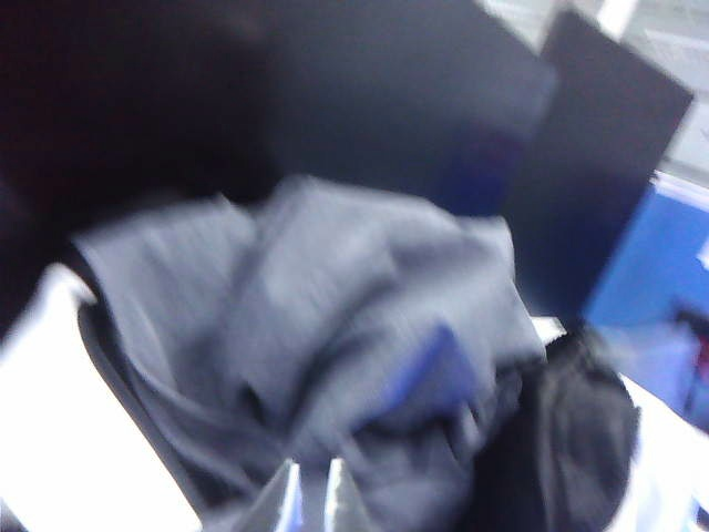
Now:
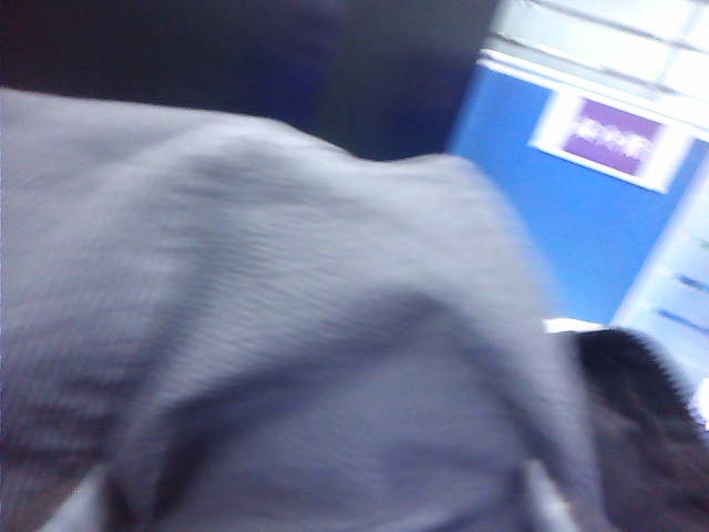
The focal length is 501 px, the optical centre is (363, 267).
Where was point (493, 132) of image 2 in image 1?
[659, 241]
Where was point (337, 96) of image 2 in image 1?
[517, 196]
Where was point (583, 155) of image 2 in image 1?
out of view
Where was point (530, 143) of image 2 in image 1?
[696, 256]
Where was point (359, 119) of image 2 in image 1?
[533, 214]
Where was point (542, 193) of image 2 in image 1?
[705, 303]
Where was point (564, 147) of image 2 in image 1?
out of view
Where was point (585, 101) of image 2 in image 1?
out of view
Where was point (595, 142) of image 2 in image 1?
out of view
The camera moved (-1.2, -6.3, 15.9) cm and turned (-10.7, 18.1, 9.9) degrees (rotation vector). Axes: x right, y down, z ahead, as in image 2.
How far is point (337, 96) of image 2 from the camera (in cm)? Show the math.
In image 1: (517, 196)
Lens distortion: small
Corrected for the turn = (517, 196) rotated by (10.7, -18.1, -9.9) degrees = (335, 89)
Shift in y = 89 - 96 = -7 px, too small to triangulate
Estimated depth: about 45.8 cm
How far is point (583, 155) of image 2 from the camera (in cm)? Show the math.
In image 1: out of view, so can't triangulate
Estimated depth: about 72.7 cm
